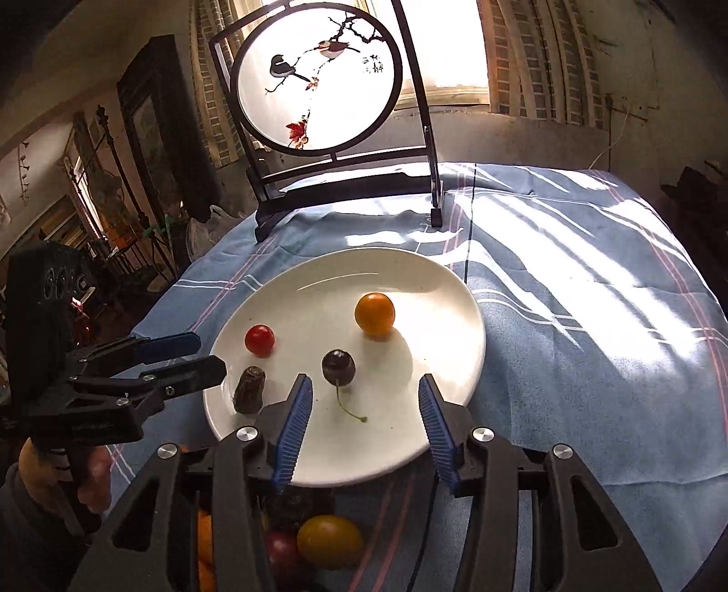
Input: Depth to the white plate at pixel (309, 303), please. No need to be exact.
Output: 32 centimeters
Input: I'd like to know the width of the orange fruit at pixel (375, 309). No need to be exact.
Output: 4 centimeters
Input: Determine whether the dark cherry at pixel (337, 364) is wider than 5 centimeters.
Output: no
